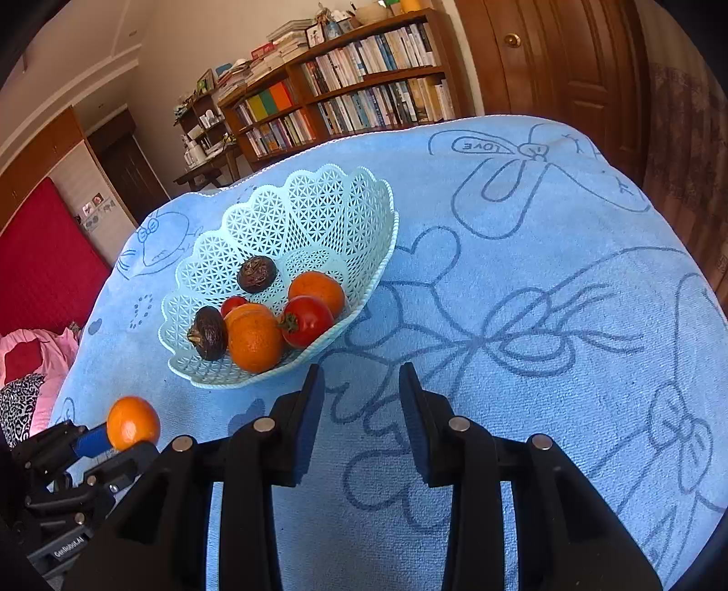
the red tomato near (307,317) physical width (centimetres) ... 3
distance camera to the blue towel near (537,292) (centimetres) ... 16
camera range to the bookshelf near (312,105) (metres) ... 1.26
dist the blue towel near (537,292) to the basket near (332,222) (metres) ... 0.19
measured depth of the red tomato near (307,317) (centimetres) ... 14
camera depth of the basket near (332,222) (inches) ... 10
